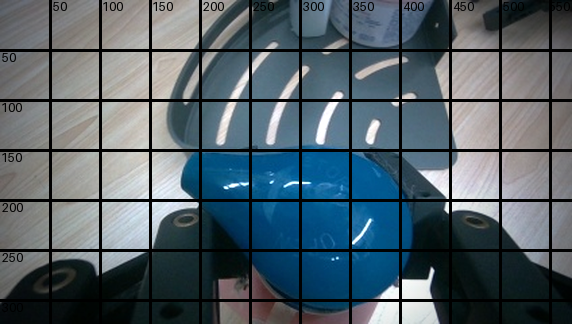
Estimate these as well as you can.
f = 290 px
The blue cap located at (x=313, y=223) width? 48 millimetres
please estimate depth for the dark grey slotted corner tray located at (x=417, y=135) 243 millimetres
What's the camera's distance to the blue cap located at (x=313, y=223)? 71 millimetres
